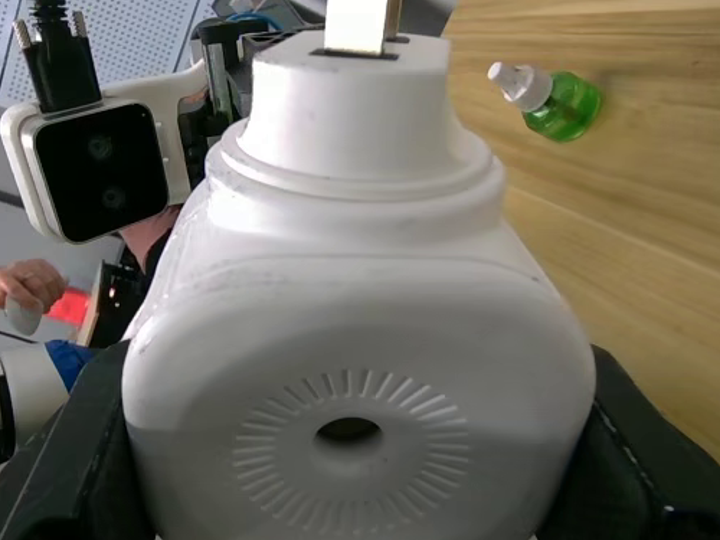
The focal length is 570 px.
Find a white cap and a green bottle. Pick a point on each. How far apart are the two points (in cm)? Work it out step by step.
White cap: pixel (524, 84), depth ≈ 37.7 cm
Green bottle: pixel (560, 102), depth ≈ 38.5 cm
Gap in the image plane ≈ 3.0 cm
Depth gap = 38.5 - 37.7 = 0.8 cm
Distance = √(gap in the image plane² + depth gap²) = √(3.0² + 0.8²) = 3.1 cm
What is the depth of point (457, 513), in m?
0.076
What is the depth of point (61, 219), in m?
0.180
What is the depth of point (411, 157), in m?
0.063
